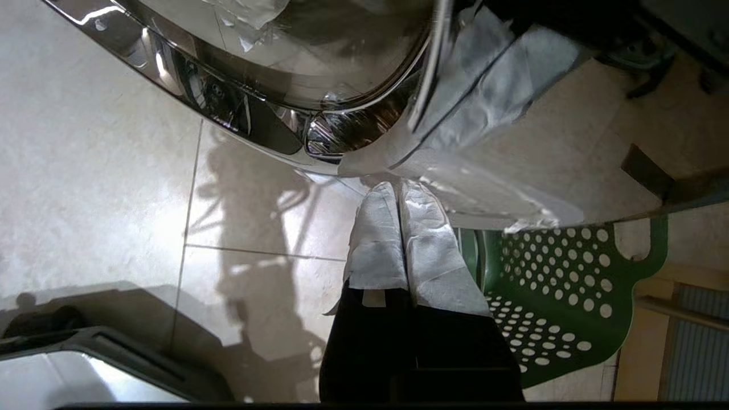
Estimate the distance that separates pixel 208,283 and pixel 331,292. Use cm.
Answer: 23.9 centimetres
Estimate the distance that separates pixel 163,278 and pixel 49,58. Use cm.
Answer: 42.7 centimetres
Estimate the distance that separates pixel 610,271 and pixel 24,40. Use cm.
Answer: 103.3 centimetres
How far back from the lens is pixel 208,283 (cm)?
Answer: 69.5 centimetres
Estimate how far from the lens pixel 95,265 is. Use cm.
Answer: 64.7 centimetres
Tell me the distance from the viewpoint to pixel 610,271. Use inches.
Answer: 22.3 inches
